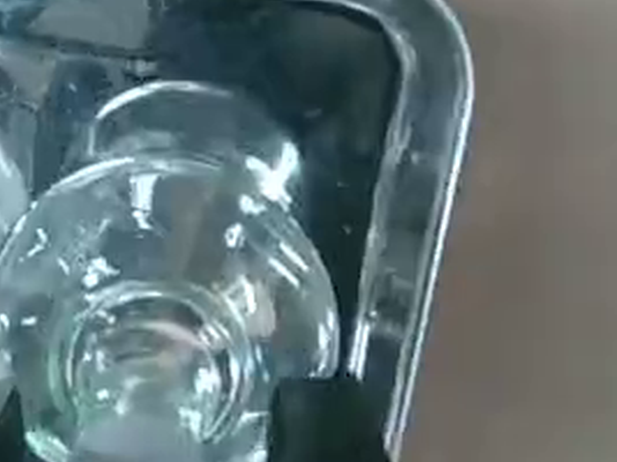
Measure how far point (x=537, y=322) and point (x=33, y=21) are from each other. [centimeters]
approx 15.2cm
Looking at this photo, what's the depth of point (x=370, y=121) (centimeters)?
Close to 22.4cm.
How far off is point (x=370, y=121) from point (x=481, y=430) (centimeters)?
Just about 9.4cm.
For this image, determine the depth of point (x=537, y=322). [centimeters]
It's about 24.9cm away.
checking depth order, point (x=481, y=430) or point (x=502, y=68) nearer the camera?
Going with point (x=502, y=68).
Checking: how far is point (x=33, y=21) from my camera right now (centimeters)?
It's roughly 21.0cm from the lens.
What's the range from the camera to point (x=380, y=202) (centimeters)?
Around 23.1cm.
